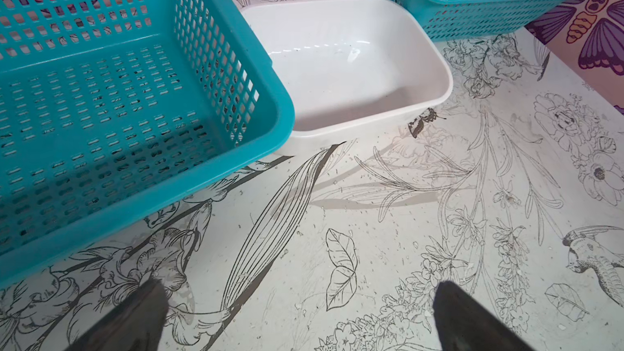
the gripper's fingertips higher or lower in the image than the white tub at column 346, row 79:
lower
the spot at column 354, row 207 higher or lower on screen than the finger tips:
higher
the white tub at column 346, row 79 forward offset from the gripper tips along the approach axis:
29.8 cm
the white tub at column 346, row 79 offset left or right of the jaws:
5.9 cm right
